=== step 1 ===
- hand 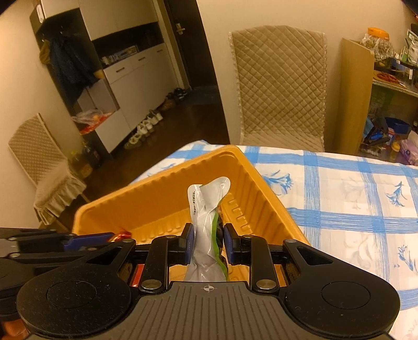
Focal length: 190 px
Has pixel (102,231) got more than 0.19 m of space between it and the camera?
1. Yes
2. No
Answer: 1.
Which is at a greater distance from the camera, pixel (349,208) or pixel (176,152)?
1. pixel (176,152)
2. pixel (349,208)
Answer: 1.
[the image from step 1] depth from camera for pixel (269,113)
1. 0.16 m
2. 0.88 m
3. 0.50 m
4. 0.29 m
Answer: 2.
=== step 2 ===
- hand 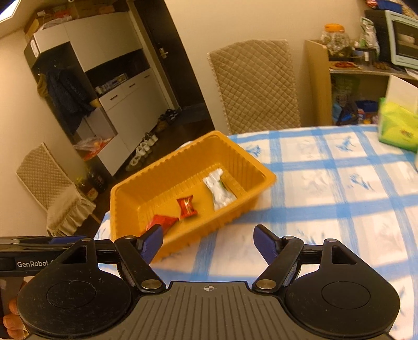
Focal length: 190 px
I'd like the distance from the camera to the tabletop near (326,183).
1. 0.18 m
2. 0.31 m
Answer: 2.
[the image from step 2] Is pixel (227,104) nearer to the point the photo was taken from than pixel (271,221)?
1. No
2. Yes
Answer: 1.
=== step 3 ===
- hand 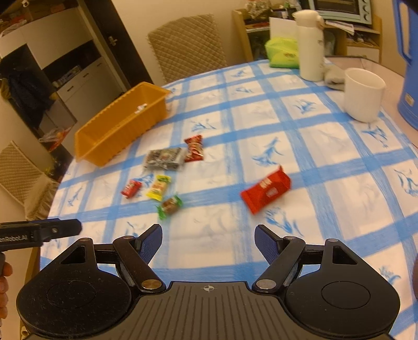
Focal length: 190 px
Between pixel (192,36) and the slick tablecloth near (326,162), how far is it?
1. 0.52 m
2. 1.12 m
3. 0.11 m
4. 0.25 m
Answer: 2.
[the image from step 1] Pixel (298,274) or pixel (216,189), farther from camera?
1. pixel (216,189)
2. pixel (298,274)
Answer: 1.
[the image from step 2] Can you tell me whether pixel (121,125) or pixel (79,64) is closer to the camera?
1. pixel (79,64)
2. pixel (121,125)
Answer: 1.
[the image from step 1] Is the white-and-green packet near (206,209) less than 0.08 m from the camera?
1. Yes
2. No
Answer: 2.
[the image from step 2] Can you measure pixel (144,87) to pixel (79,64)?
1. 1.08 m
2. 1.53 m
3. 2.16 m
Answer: 1.
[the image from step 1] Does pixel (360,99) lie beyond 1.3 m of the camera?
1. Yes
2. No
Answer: 2.
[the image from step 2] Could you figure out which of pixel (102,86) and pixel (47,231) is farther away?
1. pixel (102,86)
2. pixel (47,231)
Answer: 1.
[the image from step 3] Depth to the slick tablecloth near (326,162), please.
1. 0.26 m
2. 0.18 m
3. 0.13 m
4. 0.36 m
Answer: 1.
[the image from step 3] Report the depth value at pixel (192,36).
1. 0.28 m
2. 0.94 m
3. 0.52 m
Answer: 2.
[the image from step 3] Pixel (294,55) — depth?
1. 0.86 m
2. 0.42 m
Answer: 2.
